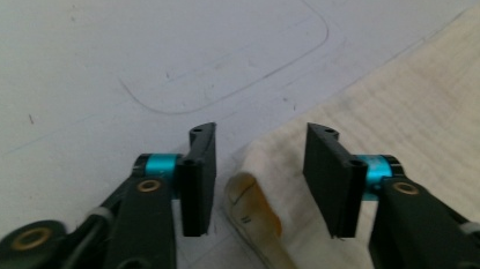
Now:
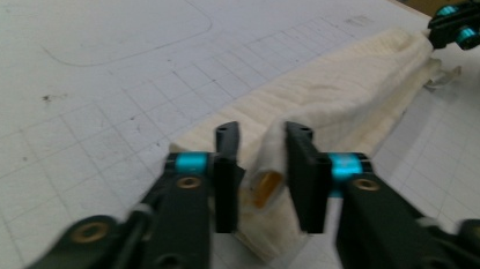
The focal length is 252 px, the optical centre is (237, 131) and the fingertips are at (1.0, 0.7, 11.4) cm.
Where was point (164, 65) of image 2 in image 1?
[281, 108]
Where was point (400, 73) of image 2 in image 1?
out of view
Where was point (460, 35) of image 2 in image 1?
out of view
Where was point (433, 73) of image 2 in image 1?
out of view
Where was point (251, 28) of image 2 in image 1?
[382, 35]
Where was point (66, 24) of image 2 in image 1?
[144, 39]
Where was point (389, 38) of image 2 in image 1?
out of view
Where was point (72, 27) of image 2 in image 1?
[152, 42]
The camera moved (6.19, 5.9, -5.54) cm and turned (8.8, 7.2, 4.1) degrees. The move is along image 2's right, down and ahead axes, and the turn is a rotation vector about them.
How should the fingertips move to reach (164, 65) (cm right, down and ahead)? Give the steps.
In image 1: (281, 108)
Lens distortion: small
With the camera's turn undone = (281, 108) rotated by (-8.8, -7.2, -4.1) degrees = (248, 145)
Disparity in x = 248 - 164 = 84 px
Pixels from centre = 248 - 237 = 11 px
Depth = (focal length * move right - pixels from centre * move ahead) / disparity = (252 * 6.19 - 11 * (-5.54)) / 84 = (1559.88 - (-60.94)) / 84 = 1620.82 / 84 = 19.3 cm
Right of the camera = (x - centre x) * depth / focal length = (164 - 237) * 19.3 / 252 = -5.6 cm
Down from the camera = (y - centre y) * depth / focal length = (65 - 131) * 19.3 / 252 = -5.1 cm
From the fingertips = (right, down, depth) - fingertips = (-5.6, -5.1, 19.3) - (1.0, 0.7, 11.4) = (-6.6, -5.8, 7.9) cm
If I closed now, would that point be between the fingertips? no
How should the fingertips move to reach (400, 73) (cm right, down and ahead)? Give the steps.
In image 1: out of view, so can't triangulate
Depth by eye ~ 20.7 cm
Right of the camera ~ 13.6 cm
Down from the camera ~ -4.9 cm
From the fingertips = (right, down, depth) - fingertips = (13.6, -4.9, 20.7) - (1.0, 0.7, 11.4) = (12.6, -5.6, 9.3) cm
If I closed now, would that point be between the fingertips? no
